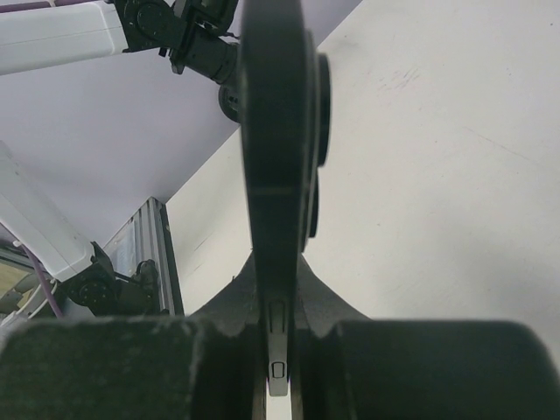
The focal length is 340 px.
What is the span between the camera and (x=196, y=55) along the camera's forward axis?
1.457 feet

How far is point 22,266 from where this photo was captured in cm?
76.1

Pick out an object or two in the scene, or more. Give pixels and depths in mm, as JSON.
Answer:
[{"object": "phone", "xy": [271, 131], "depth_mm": 53}]

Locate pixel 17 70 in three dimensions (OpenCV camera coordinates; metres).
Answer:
(-0.284, -0.155, 0.364)

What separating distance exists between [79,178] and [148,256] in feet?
0.796

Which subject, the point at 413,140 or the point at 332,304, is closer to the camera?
the point at 332,304

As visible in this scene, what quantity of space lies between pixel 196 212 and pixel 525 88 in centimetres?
52.6

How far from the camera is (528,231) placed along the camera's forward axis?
11.22 inches

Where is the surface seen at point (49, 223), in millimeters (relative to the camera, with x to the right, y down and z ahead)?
(-302, 11, 441)

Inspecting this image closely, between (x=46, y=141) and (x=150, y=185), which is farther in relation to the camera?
(x=150, y=185)

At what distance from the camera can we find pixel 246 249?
50.1 cm

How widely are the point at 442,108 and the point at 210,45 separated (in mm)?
304

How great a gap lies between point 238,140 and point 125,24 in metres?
0.320

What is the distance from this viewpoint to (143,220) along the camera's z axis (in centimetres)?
77.4

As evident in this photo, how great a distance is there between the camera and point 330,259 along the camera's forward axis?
0.398 meters

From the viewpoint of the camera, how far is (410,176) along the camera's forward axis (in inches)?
15.20

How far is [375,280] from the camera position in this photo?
0.350 m

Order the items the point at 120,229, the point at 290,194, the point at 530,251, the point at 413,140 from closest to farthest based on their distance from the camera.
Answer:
the point at 290,194
the point at 530,251
the point at 413,140
the point at 120,229
